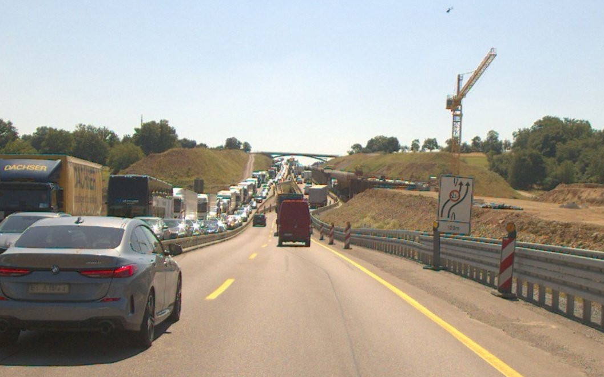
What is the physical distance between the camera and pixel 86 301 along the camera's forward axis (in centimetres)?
884

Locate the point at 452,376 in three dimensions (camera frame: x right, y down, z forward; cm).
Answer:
(145, 172, 880)

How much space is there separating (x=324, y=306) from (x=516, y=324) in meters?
3.39

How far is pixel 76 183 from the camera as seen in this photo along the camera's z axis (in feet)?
121

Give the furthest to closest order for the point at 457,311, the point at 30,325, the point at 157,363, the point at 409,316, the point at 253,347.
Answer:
1. the point at 457,311
2. the point at 409,316
3. the point at 253,347
4. the point at 157,363
5. the point at 30,325

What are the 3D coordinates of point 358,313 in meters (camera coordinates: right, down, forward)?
(0.89, 1.87, 14.43)

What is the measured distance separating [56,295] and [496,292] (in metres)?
12.3

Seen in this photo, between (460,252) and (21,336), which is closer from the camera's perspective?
(21,336)

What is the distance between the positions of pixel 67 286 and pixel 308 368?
2433 mm

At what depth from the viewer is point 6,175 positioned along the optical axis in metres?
33.9

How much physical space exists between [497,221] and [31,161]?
32.5 metres

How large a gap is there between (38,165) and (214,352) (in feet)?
85.1

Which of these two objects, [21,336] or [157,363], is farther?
[157,363]

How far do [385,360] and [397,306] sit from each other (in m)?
6.15

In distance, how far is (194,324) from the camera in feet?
41.5

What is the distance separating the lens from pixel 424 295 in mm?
18314

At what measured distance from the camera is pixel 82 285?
8830mm

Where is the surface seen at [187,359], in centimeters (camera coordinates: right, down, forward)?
(-118, 168, 952)

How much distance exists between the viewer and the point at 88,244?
30.1 feet

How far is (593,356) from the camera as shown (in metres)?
10.4

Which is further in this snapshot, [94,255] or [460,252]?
[460,252]

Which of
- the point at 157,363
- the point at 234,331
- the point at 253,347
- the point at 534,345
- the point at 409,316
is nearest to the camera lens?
the point at 157,363

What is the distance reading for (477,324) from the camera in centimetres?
1340
